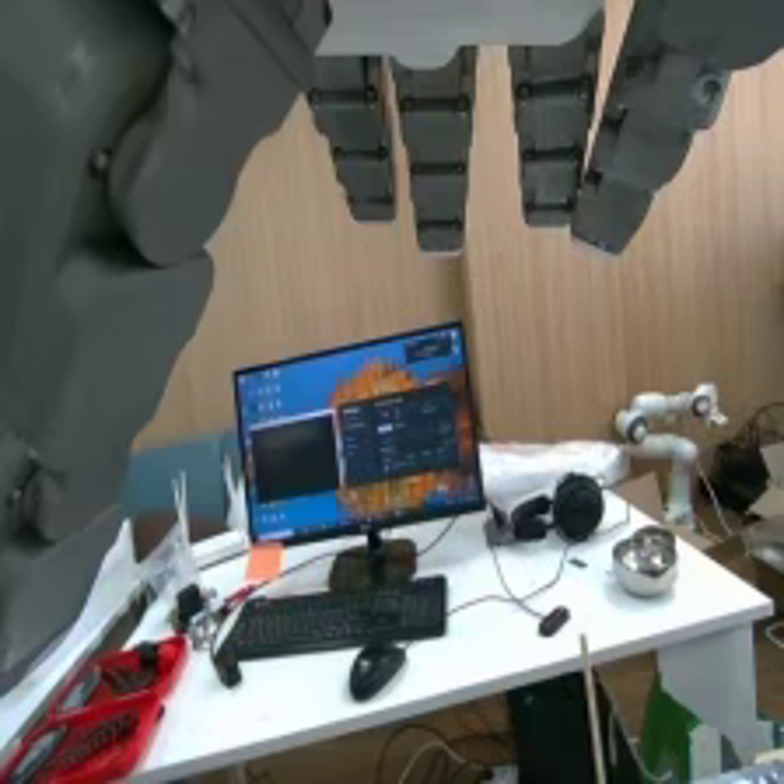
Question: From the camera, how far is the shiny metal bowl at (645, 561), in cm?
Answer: 85.6 centimetres.

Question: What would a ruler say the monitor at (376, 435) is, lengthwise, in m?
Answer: 0.534 metres.

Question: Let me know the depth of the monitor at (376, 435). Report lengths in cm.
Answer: 110.0 centimetres.

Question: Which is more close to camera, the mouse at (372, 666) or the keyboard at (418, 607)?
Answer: The mouse.

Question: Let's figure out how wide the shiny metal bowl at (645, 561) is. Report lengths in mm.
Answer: 107 millimetres.

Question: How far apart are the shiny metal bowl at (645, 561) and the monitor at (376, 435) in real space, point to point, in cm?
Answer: 57.2 centimetres.

